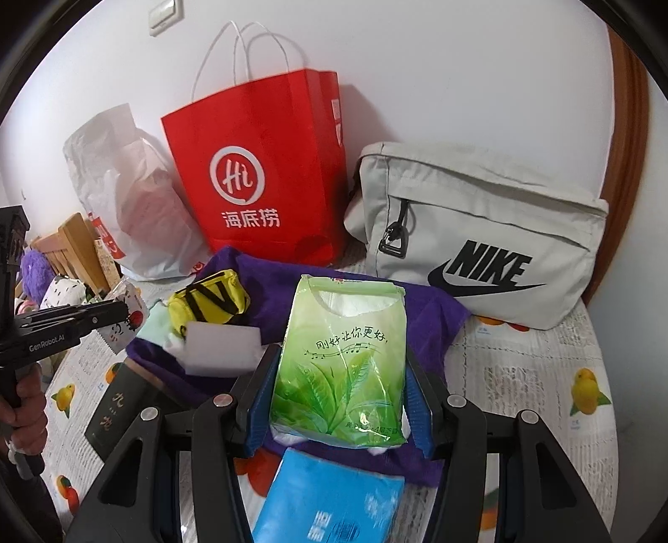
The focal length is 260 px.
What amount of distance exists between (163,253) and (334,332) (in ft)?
1.293

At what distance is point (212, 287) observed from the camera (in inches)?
11.99

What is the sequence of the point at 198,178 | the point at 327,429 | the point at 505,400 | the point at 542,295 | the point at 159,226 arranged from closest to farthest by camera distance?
the point at 327,429
the point at 505,400
the point at 542,295
the point at 198,178
the point at 159,226

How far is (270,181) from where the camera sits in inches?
11.81

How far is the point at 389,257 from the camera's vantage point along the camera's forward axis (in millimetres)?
294

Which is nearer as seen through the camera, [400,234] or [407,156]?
[407,156]

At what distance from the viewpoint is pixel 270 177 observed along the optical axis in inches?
11.69

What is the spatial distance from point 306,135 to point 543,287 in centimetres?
31.8

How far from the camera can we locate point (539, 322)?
24.4 cm

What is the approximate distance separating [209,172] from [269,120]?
0.118 meters

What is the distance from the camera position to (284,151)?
27.2 centimetres

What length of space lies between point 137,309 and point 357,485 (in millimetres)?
243

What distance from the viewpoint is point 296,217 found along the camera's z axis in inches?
12.88

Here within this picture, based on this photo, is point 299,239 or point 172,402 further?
point 299,239

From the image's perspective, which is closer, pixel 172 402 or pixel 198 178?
pixel 172 402

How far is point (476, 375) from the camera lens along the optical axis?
0.745 ft

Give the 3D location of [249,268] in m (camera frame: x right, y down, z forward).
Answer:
(-0.122, -0.004, 0.361)

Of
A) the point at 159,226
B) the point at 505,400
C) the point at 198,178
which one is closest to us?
the point at 505,400

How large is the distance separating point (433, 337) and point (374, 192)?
0.174 m

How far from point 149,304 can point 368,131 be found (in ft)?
1.507

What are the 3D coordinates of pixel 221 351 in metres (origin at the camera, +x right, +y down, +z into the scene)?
(-0.112, 0.078, 0.230)

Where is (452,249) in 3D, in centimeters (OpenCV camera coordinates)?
(12.3, -2.4, 25.0)

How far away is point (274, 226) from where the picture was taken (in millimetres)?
344
